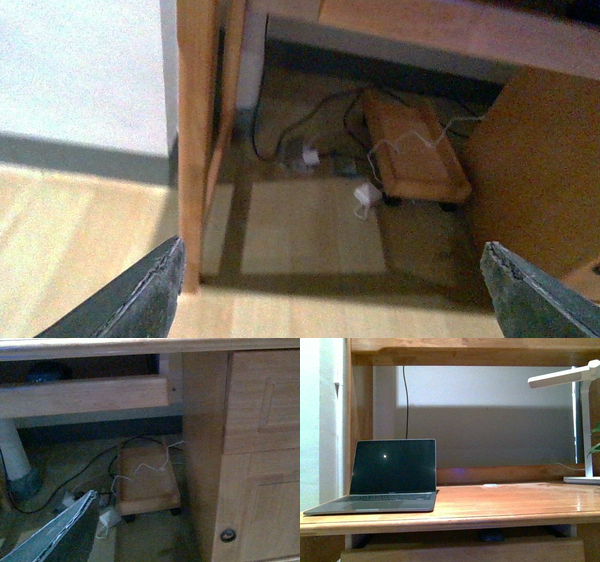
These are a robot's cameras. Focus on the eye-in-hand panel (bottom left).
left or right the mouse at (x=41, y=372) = left
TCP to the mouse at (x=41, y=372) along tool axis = 12.3 inches
